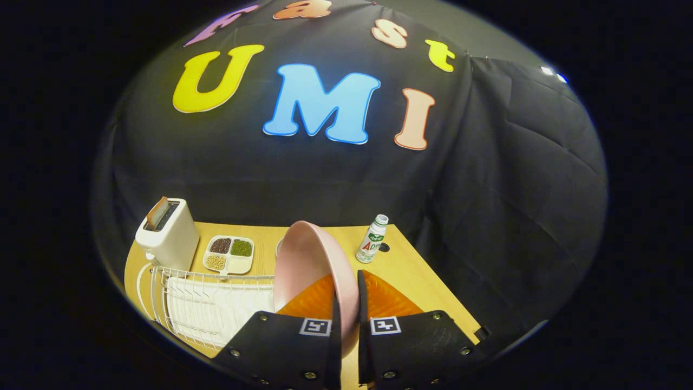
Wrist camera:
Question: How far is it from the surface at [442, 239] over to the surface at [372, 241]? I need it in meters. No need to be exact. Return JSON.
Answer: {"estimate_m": 0.55}

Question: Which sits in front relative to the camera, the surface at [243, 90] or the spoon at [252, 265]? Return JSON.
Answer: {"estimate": null}

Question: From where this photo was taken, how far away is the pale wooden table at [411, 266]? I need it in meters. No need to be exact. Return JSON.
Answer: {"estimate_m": 0.59}

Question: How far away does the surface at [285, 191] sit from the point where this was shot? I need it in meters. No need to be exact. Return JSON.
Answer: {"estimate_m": 0.60}

